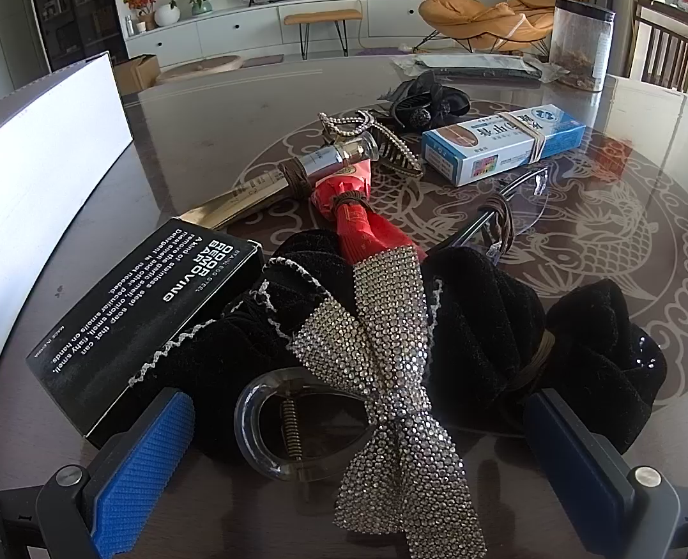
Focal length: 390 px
**Question:** Is the distance from the camera to the gold tube greater than the distance to pixel [115, 324]? Write 1 for yes and 0 for no.
**Answer:** 1

**Question:** Depth of the rhinestone bow from the viewer? Report lengths in millimetres. Digits only.
**Answer:** 102

**Question:** What's the 3D distance pixel [318, 434] to pixel [681, 371]? Report lengths in millimetres. Digits only.
**Answer:** 168

**Question:** Which one is less deep in the scene, pixel [374, 328] or the flat packet?
**Answer:** pixel [374, 328]

**Question:** Depth comparison between pixel [294, 89] and pixel [262, 389]: which is farther?
**Answer:** pixel [294, 89]

